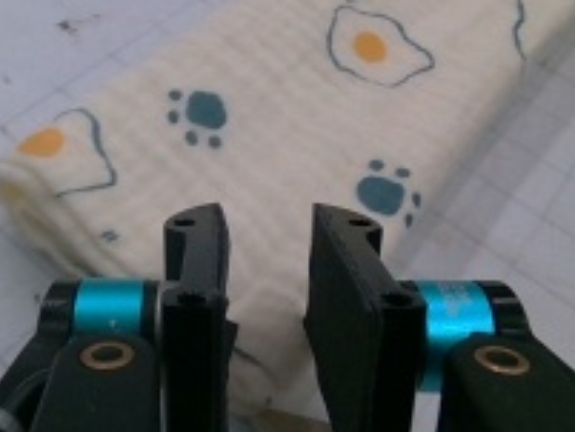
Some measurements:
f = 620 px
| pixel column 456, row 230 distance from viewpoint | 6 inches |
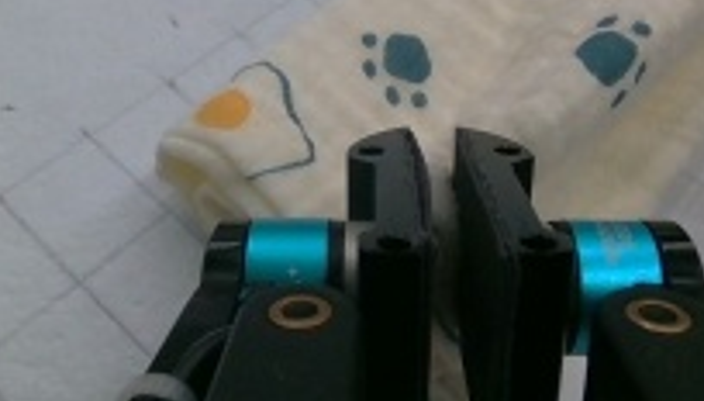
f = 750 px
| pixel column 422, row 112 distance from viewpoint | 5 inches |
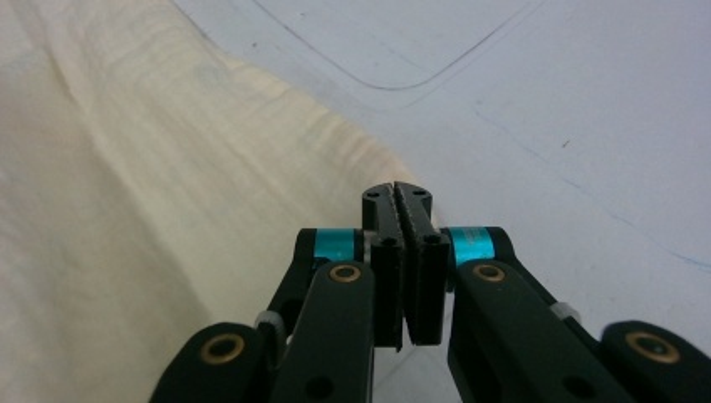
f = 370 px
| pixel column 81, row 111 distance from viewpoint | 7 inches |
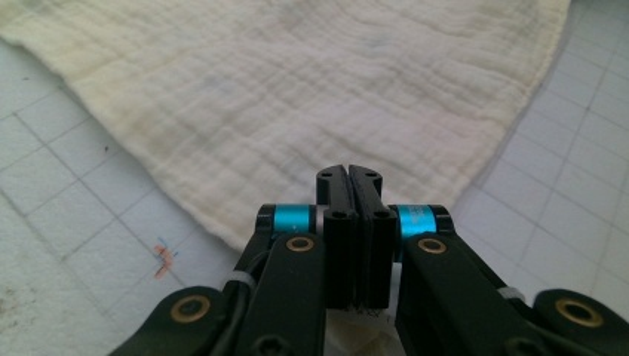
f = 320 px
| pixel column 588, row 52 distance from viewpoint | 7 inches |
